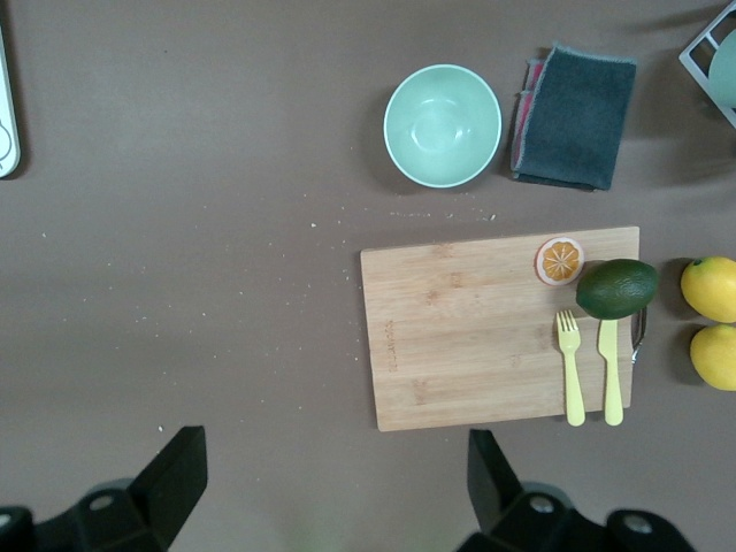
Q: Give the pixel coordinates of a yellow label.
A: I can't spot any yellow label.
